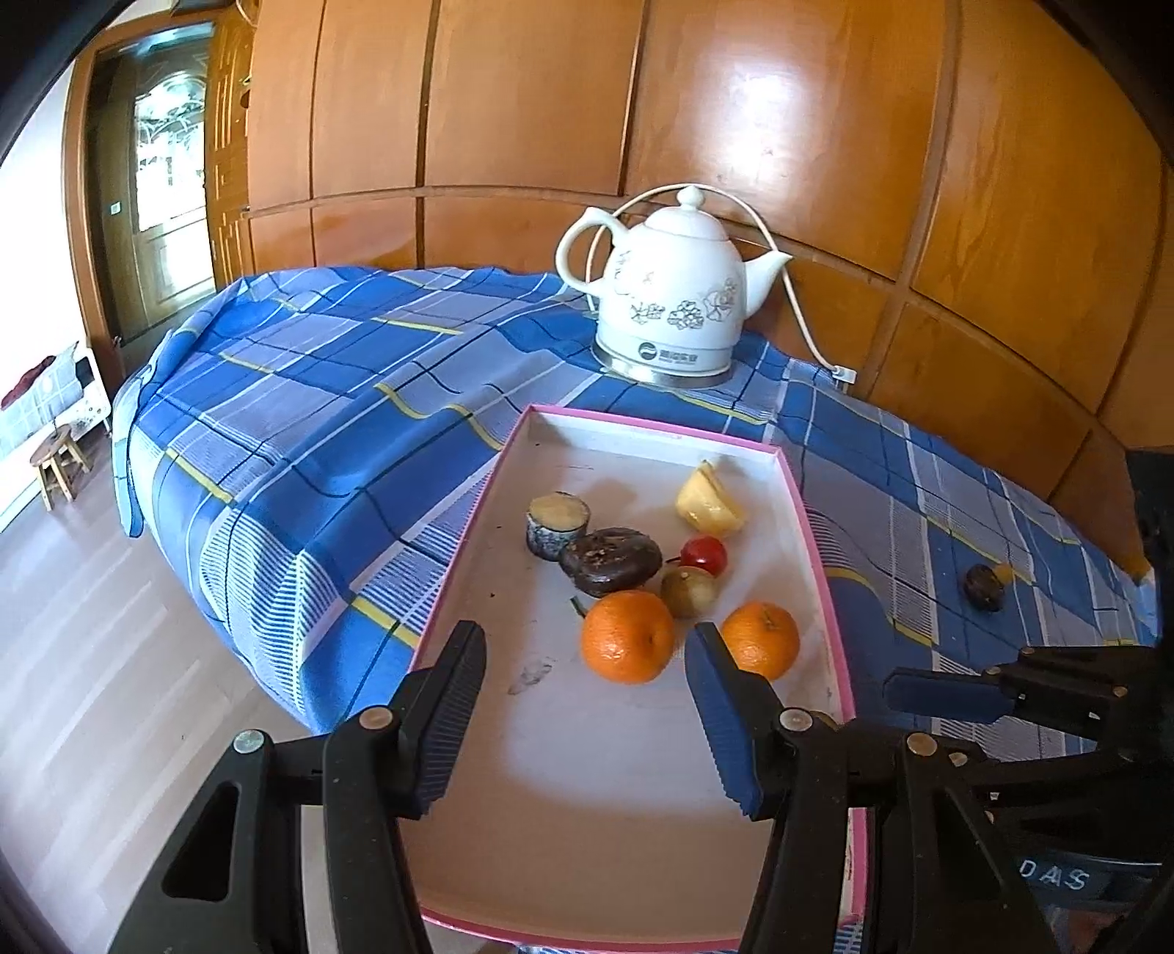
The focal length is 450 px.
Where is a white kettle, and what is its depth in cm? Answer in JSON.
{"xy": [674, 289], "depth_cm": 36.6}
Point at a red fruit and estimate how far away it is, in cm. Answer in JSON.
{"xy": [703, 551], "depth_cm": 23.6}
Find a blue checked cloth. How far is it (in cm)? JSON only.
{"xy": [307, 442], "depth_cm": 28.8}
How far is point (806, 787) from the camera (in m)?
0.056
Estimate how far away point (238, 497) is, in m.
0.253
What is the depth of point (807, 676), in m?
0.201
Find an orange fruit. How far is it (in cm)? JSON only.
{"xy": [629, 637], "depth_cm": 17.7}
